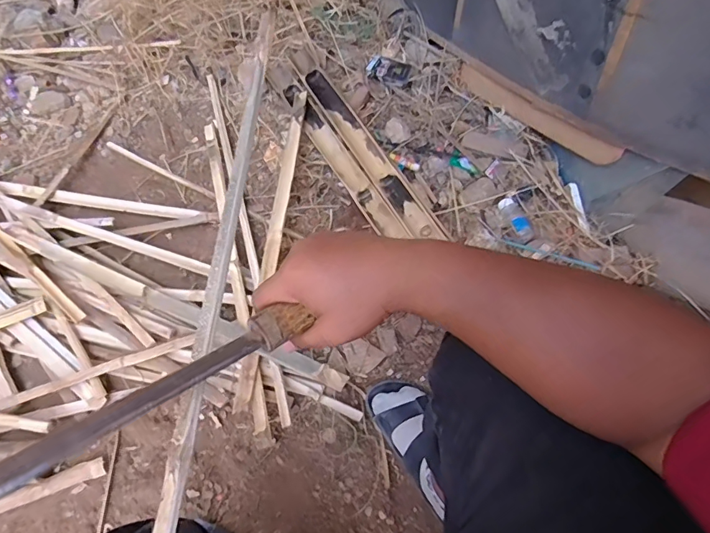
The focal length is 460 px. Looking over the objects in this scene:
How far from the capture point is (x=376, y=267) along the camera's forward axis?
1.084ft

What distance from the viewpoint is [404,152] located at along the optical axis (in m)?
1.066

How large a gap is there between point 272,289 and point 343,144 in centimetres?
75.9

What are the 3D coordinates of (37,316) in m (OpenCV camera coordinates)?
(-0.611, 0.096, 0.881)

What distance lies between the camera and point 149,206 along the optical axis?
1052 mm

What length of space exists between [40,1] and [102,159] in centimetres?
67.2

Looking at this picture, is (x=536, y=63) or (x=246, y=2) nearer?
(x=536, y=63)

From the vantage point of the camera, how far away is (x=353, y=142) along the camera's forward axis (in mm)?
1047

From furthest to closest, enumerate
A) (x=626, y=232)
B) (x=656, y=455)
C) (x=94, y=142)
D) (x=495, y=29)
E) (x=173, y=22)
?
(x=173, y=22), (x=94, y=142), (x=495, y=29), (x=626, y=232), (x=656, y=455)

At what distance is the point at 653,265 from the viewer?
879mm

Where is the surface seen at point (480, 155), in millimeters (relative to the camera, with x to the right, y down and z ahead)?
(274, -243, 1006)

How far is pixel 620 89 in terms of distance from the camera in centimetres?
80.3

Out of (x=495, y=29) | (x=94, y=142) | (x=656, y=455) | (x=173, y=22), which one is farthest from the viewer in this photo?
(x=173, y=22)

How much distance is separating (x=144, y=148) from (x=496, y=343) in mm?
1086

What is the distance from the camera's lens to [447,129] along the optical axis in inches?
41.39

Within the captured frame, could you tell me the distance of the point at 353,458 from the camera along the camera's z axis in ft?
2.456

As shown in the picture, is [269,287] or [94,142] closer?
[269,287]

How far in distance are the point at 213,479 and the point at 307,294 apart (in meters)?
0.575

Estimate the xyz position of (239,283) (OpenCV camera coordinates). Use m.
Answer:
(-0.224, 0.032, 0.891)

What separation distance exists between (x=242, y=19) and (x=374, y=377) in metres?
1.041

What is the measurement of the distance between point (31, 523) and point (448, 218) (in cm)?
92.4

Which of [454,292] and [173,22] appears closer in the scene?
[454,292]

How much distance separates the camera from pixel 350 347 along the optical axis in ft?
2.766
